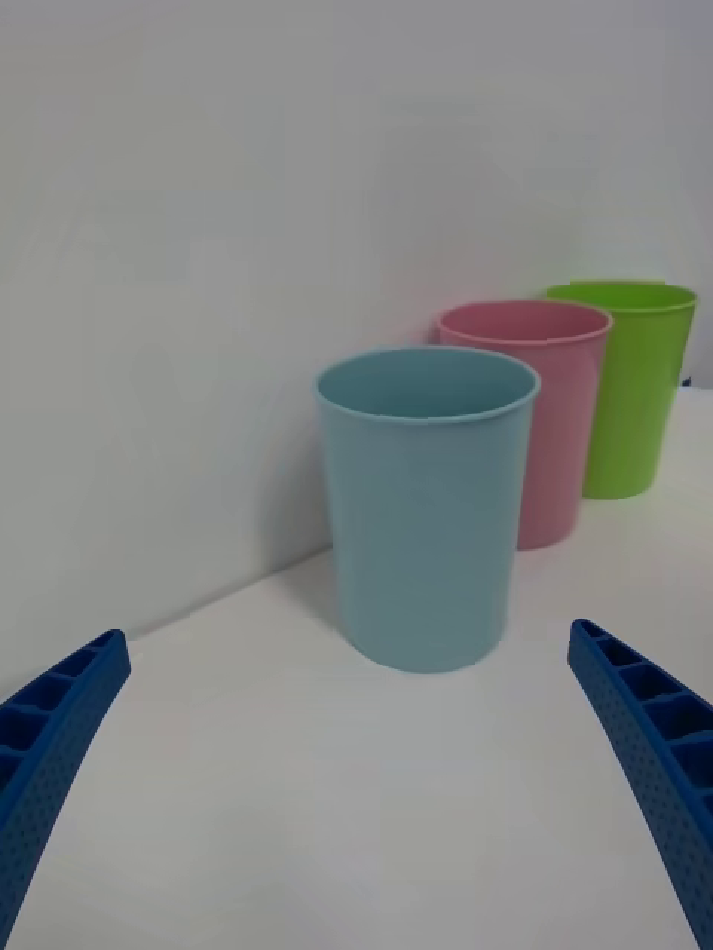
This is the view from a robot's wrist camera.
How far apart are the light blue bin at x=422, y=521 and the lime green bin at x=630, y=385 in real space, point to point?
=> 34.8 centimetres
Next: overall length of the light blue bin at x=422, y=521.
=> 26.9 centimetres
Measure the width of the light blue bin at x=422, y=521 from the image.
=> 14.4 centimetres
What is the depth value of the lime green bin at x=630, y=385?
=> 60.8 centimetres
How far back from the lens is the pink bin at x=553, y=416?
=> 53.3 centimetres
